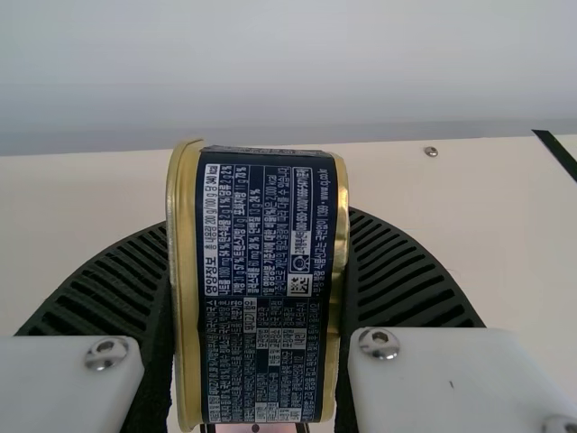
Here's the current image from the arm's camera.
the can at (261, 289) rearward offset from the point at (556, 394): 3.9 cm.
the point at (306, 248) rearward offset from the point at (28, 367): 3.4 cm.
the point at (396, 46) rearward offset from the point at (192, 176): 24.5 cm.
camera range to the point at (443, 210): 32.4 cm.
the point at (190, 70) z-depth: 31.9 cm.
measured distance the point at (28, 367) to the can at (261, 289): 5.3 cm.
